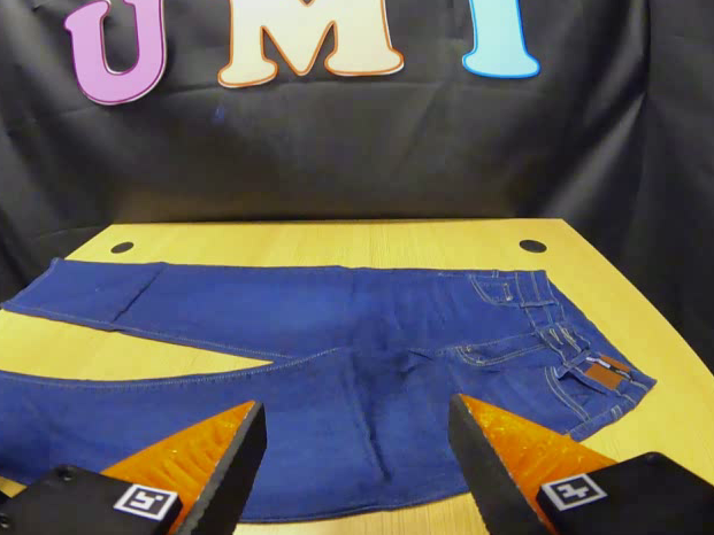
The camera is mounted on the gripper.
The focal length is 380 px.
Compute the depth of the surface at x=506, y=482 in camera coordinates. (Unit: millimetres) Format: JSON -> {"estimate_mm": 82}
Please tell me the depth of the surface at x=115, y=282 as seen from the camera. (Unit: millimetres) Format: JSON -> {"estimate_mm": 527}
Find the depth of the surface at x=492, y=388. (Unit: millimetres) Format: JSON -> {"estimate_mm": 337}
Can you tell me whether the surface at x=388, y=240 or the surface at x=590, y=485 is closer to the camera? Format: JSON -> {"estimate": "surface at x=590, y=485"}
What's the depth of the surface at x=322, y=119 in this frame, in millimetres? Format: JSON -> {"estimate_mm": 607}
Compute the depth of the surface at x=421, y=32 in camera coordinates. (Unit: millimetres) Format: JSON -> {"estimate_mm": 510}
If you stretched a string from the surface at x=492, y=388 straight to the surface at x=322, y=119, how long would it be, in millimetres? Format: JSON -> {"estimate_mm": 555}
